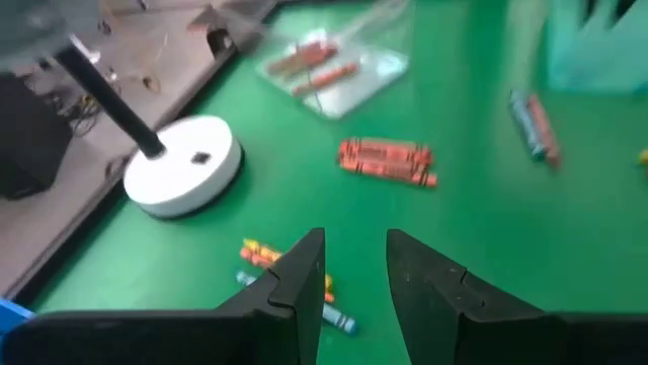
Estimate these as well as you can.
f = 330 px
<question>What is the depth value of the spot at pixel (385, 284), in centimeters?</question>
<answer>24.0 centimeters.</answer>
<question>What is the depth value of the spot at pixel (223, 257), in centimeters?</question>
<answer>28.9 centimeters.</answer>
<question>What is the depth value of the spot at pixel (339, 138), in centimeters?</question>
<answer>35.0 centimeters.</answer>
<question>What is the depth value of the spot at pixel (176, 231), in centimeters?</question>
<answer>32.1 centimeters.</answer>
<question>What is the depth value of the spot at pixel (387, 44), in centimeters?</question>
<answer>43.4 centimeters.</answer>
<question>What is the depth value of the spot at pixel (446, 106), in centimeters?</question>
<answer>34.1 centimeters.</answer>
